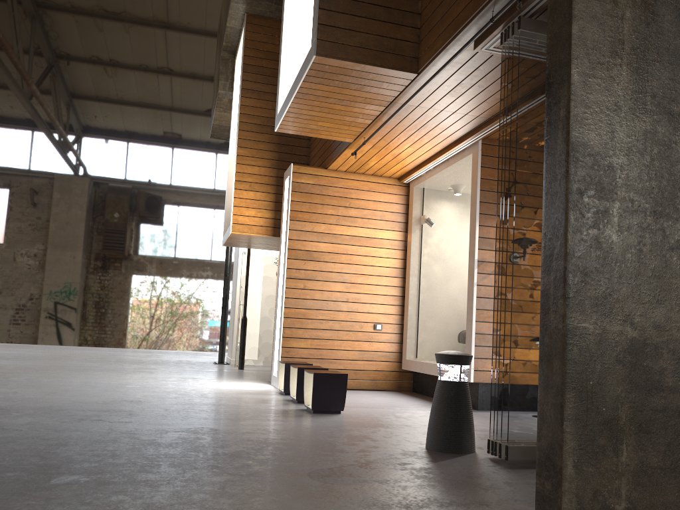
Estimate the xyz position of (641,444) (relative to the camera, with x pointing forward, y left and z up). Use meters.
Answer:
(2.07, -1.06, -0.56)

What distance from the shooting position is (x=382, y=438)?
4.47 metres

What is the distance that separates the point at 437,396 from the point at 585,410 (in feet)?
7.18

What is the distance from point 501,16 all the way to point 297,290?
15.4 feet

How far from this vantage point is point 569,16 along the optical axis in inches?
83.5

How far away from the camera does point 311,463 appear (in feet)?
11.4

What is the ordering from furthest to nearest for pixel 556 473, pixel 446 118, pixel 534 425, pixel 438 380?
1. pixel 446 118
2. pixel 438 380
3. pixel 534 425
4. pixel 556 473

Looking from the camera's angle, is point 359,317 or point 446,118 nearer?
point 446,118

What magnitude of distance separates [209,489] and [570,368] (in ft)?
5.79

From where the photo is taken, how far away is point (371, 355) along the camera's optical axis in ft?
27.1

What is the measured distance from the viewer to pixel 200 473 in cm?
311

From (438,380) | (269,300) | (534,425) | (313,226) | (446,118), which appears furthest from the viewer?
(269,300)

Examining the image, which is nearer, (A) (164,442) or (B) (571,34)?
(B) (571,34)

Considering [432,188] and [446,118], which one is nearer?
[446,118]

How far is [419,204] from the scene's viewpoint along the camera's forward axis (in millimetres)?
8410

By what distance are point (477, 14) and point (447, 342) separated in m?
5.07

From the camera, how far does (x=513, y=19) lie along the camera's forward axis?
407 centimetres

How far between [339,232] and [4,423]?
16.3ft

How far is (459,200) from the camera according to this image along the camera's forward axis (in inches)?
338

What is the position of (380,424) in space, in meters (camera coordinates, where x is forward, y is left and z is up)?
(5.16, -0.36, -1.23)

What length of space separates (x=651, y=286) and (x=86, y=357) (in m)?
12.0

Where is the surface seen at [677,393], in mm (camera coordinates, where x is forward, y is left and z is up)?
(2120, -1215, -393)

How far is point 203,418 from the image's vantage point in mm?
4967
